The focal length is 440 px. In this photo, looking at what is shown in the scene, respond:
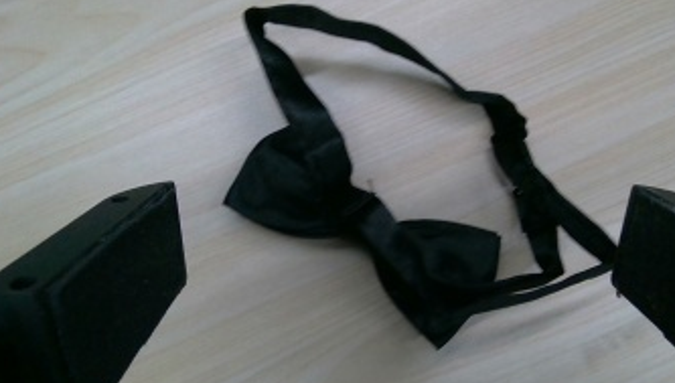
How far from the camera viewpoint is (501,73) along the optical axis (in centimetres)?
17.9

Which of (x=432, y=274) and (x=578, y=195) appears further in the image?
(x=578, y=195)

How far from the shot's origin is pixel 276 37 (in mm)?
185

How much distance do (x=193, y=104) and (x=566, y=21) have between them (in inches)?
6.31

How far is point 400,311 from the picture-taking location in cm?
16.0

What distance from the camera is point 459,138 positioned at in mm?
174

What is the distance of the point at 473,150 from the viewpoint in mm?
173

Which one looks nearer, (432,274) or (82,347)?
(82,347)

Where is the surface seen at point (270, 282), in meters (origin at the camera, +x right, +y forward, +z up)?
(-0.025, 0.167, -0.034)

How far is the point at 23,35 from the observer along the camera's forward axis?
18.9cm

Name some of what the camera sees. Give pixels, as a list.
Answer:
- black bow tie (365, 223)

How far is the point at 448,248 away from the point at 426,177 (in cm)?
3.0

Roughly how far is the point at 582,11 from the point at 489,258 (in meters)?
0.117

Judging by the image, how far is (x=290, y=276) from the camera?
0.547 feet

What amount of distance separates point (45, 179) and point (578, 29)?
8.86 inches

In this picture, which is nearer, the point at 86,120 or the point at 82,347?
the point at 82,347

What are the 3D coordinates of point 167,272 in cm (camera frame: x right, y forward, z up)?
(-3.4, 9.0, -1.6)

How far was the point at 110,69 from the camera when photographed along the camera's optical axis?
18.5 cm
